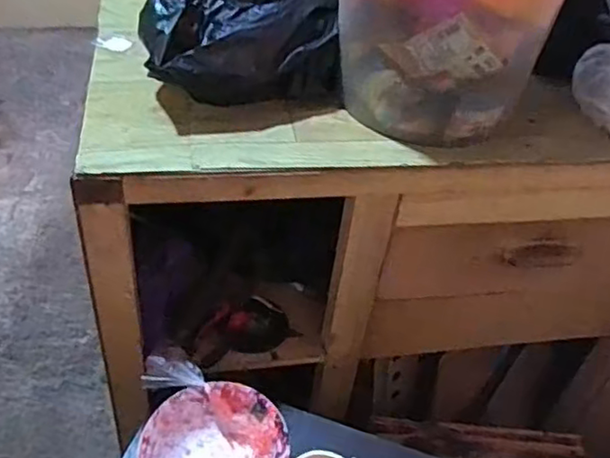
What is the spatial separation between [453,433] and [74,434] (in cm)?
100.4

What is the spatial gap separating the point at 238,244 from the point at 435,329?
0.335 m

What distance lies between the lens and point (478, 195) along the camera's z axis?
72.3 centimetres

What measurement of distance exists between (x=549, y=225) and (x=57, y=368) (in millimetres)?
1345

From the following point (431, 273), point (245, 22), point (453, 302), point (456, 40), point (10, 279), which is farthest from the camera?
point (10, 279)

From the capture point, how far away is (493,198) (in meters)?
0.730

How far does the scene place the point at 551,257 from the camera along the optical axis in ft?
2.653

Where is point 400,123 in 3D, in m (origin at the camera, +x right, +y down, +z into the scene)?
(0.104, -0.114, 0.690)

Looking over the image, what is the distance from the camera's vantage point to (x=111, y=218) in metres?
0.660

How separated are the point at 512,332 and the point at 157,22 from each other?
0.715m

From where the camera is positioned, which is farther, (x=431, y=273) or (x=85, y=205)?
(x=431, y=273)

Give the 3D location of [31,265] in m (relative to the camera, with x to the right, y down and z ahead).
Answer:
(-0.827, 0.111, 1.956)

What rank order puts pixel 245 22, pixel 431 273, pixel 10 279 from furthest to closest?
pixel 10 279 > pixel 431 273 > pixel 245 22

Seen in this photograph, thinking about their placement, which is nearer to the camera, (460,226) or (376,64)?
(376,64)

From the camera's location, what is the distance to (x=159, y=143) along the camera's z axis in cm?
66.6

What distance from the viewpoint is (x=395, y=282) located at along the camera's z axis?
2.730 feet

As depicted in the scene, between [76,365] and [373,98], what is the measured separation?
1.305m

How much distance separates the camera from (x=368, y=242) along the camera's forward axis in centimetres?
75.0

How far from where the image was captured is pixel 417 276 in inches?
33.45

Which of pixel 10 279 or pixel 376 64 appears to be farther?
pixel 10 279

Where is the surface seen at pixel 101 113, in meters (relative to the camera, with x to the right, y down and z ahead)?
(-0.220, -0.125, 0.692)

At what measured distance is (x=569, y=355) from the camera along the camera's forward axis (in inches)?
48.16

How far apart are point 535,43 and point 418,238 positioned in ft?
0.834
